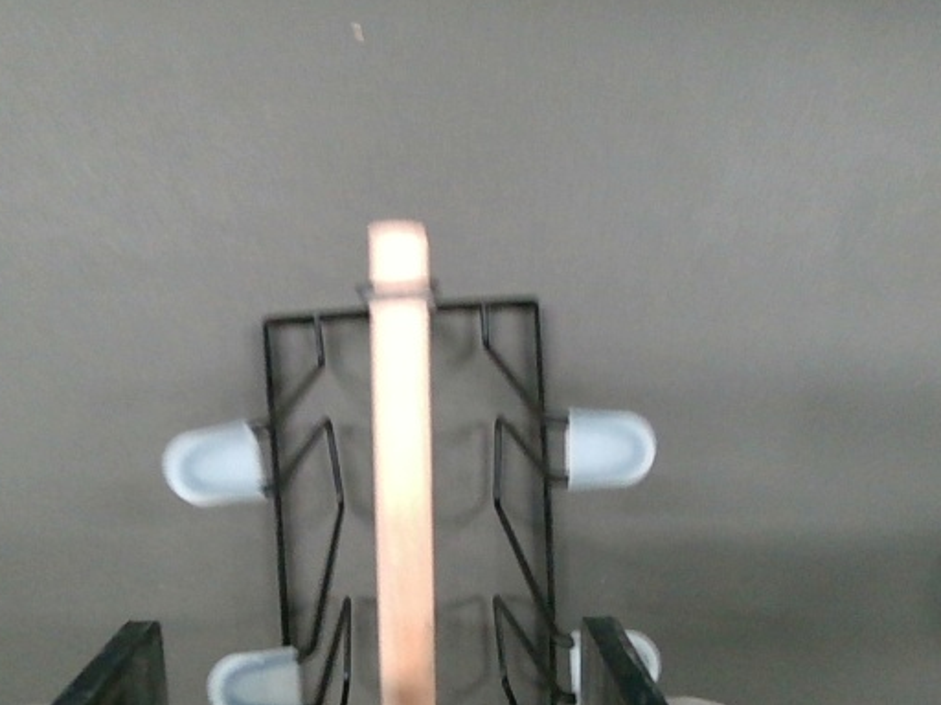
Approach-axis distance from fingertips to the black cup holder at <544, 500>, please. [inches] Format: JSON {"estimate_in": 7.3}
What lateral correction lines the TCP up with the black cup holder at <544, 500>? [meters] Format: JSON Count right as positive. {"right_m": 0.071}
